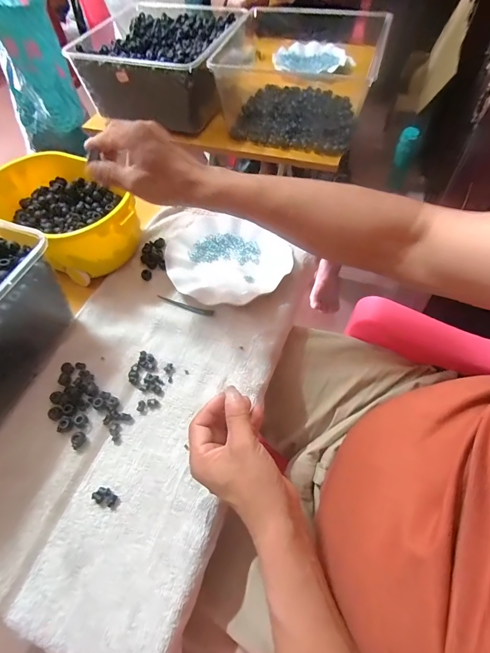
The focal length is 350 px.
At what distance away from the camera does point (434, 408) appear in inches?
12.48

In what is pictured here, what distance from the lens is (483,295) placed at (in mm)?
330

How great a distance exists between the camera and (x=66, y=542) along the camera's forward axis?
13.36 inches

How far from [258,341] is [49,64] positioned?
1385mm

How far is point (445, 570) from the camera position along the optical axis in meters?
0.23

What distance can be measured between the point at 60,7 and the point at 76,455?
2.78 m

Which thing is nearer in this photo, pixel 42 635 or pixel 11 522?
pixel 42 635

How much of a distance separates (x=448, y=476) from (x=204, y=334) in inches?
12.26

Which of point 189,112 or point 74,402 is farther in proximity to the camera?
point 189,112

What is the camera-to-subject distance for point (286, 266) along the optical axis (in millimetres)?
498

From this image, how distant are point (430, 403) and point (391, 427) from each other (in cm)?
4.2

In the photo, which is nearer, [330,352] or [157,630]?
[157,630]

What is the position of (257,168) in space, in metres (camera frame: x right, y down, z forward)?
(0.025, -0.336, 0.749)

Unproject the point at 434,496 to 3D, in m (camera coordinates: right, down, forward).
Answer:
(0.137, 0.124, 0.253)

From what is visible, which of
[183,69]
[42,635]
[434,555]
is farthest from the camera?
[183,69]

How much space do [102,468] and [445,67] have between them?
1.62m

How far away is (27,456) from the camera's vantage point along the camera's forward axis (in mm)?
384

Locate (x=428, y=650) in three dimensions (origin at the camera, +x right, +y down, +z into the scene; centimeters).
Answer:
(11.5, 20.4, 21.7)

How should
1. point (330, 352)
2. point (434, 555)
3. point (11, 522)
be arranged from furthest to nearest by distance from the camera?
point (330, 352)
point (11, 522)
point (434, 555)

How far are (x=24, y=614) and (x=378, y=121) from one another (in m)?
1.86

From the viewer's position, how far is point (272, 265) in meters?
0.52

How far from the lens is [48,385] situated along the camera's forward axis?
42.7cm

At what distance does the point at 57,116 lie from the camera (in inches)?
52.61
